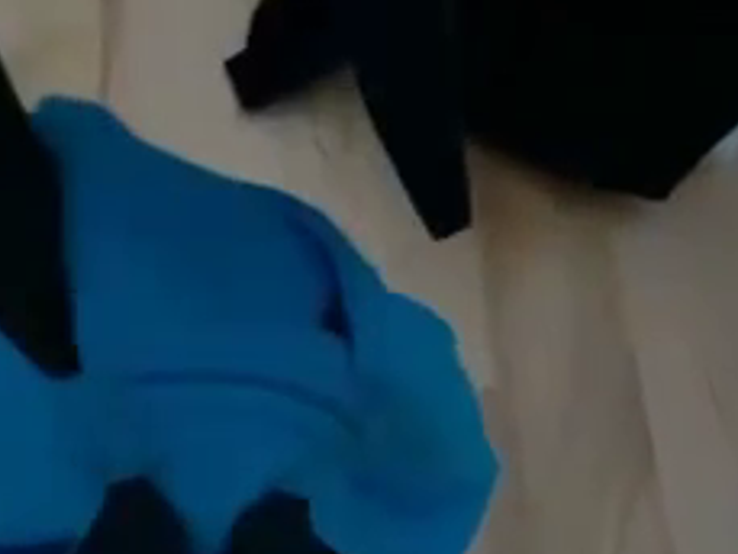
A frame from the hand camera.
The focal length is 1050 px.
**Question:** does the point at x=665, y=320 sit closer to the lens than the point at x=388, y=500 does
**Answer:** Nope.

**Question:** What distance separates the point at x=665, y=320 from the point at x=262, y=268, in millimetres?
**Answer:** 293 mm.

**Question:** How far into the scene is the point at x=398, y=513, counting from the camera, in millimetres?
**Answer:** 132 mm.

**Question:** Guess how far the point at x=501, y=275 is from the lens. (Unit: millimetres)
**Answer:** 384 mm.

